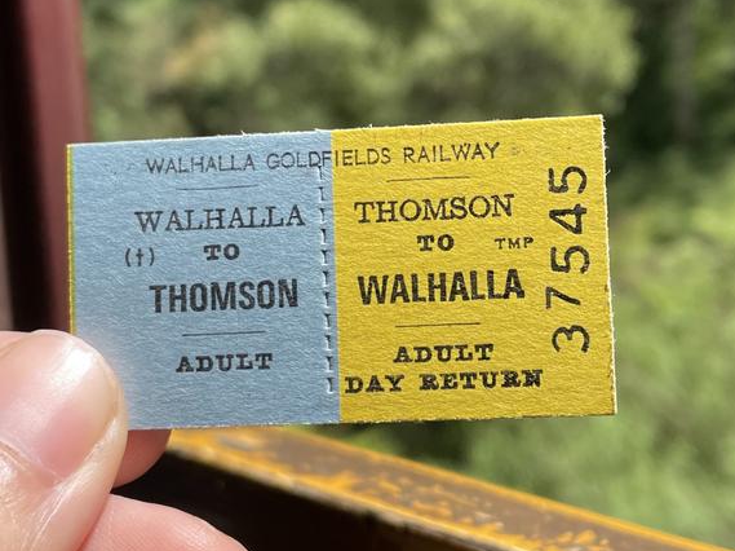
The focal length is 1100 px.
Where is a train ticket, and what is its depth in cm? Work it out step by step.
Location: (346, 272)
Edges: (71, 272), (606, 272)
Size in the image = 606 − 71 = 535 px
Actual size ≈ 5.7 cm
Distance from the camera = focal length × actual size / size in the image = 1100 × 5.7 / 535 = 11.7 cm
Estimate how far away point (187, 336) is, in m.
0.117
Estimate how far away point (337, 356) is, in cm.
11.7
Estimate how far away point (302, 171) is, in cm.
11.7
